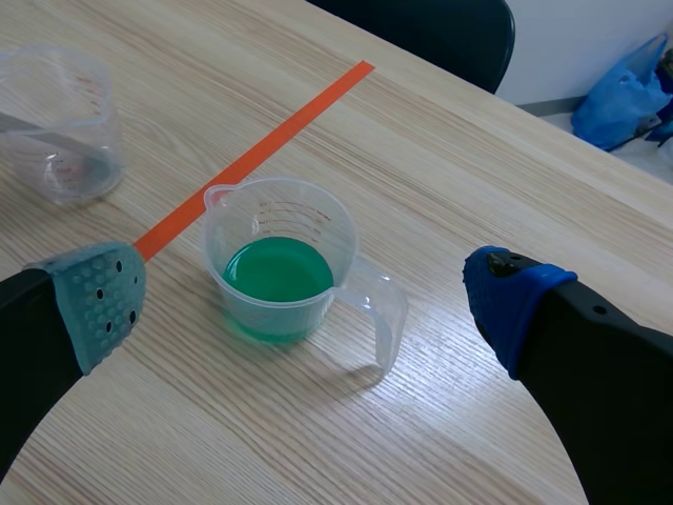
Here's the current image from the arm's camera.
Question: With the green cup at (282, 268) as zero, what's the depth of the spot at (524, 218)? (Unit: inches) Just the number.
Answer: 4.0

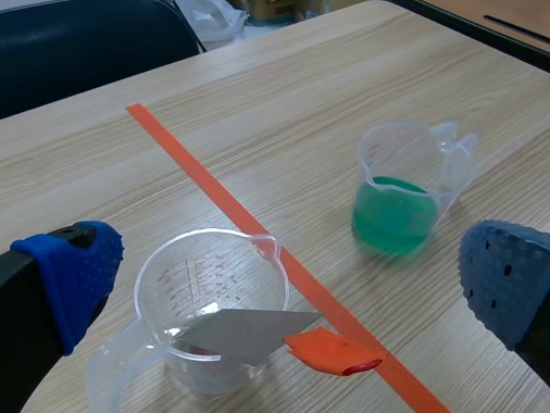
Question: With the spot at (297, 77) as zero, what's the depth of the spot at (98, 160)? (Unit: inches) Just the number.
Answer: -5.6

